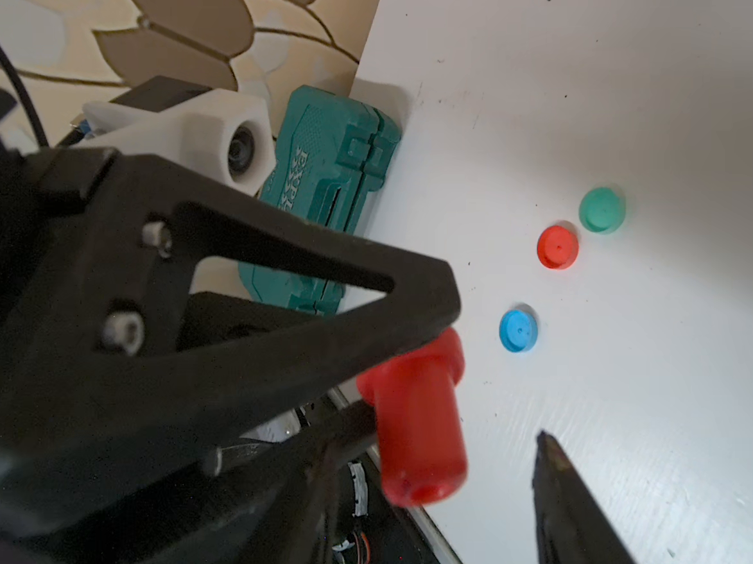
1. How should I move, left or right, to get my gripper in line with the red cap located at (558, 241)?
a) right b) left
a
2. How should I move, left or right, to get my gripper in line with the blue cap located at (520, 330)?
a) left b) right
b
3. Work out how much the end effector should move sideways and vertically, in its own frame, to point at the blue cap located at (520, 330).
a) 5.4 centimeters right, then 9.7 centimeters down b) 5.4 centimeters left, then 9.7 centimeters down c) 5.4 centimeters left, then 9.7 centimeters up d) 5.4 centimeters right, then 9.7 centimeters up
a
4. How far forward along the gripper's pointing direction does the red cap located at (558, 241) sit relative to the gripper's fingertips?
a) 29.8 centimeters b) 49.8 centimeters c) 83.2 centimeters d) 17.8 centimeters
d
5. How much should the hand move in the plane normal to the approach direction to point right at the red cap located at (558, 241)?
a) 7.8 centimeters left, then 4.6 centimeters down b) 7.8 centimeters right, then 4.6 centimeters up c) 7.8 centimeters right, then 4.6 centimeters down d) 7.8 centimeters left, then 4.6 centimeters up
c
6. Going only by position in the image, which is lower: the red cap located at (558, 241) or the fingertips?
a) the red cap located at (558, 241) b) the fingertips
b
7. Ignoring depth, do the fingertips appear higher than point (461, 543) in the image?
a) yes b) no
a
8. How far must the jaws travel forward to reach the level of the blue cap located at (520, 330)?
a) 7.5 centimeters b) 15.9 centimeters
b
